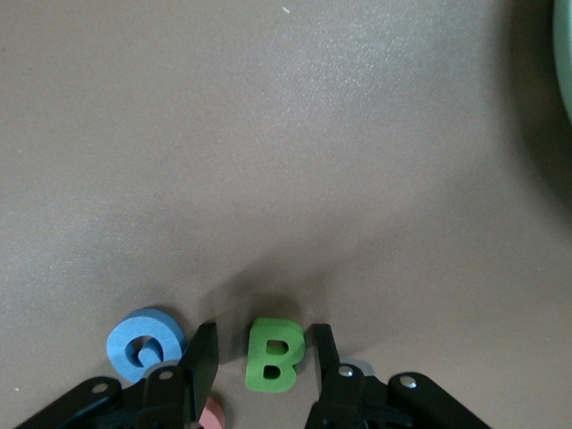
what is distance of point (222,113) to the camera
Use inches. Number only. 5.6
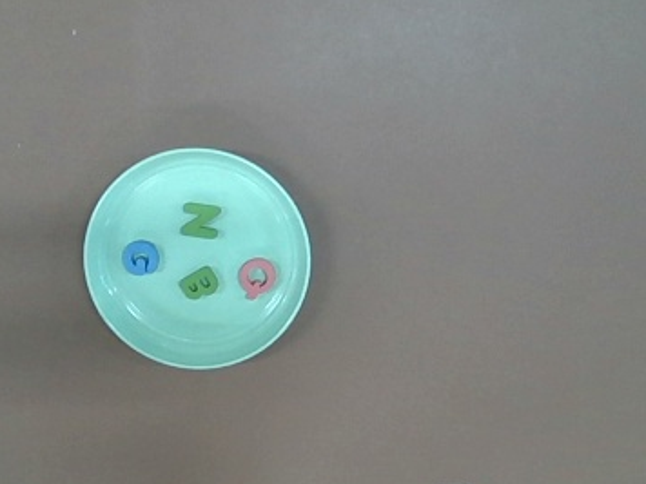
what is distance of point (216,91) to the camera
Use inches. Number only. 23.9
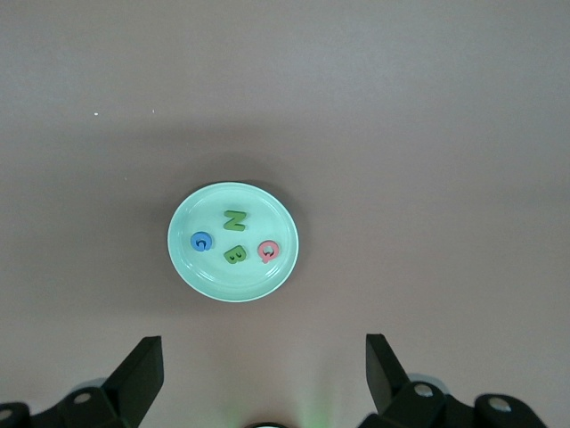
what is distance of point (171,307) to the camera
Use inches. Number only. 23.3
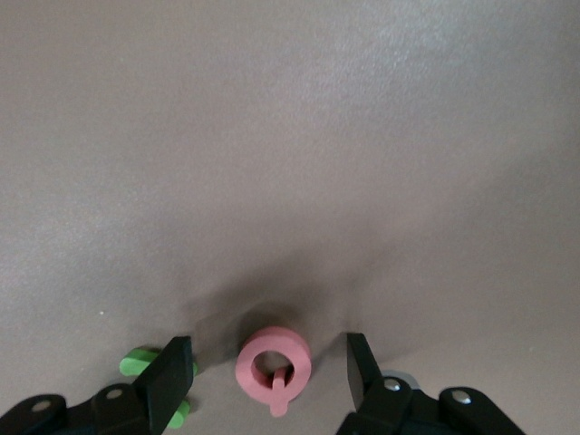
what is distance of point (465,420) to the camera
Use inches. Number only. 3.6
